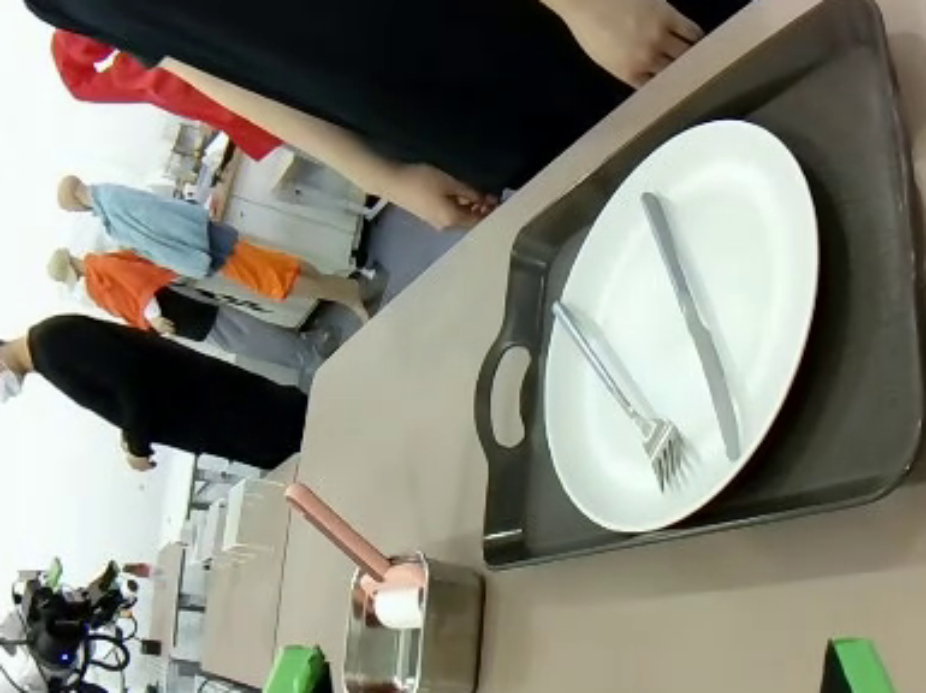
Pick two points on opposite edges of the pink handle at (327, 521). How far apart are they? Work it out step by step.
Actual size: about 10.6 cm
Opposite edges: (289, 487), (384, 572)
Size in pixels = sqrt((384 - 289)^2 + (572 - 487)^2) = 127 px
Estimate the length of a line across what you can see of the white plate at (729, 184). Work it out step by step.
Actual size: about 25.5 cm
Opposite edges: (614, 527), (749, 123)
Size in pixels = sqrt((749 - 614)^2 + (527 - 123)^2) = 426 px
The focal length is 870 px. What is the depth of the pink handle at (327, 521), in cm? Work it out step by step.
Distance = focal length * actual size / size in pixels = 870 * 10.6 / 127 = 72.6 cm
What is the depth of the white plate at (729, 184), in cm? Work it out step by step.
Distance = focal length * actual size / size in pixels = 870 * 25.5 / 426 = 52.1 cm
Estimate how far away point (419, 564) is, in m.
0.680
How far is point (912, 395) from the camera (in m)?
0.368
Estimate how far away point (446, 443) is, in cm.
81.8
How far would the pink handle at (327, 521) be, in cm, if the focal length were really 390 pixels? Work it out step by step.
Distance = focal length * actual size / size in pixels = 390 * 10.6 / 127 = 32.6 cm
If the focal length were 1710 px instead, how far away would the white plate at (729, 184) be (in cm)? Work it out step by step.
Distance = focal length * actual size / size in pixels = 1710 * 25.5 / 426 = 102.4 cm
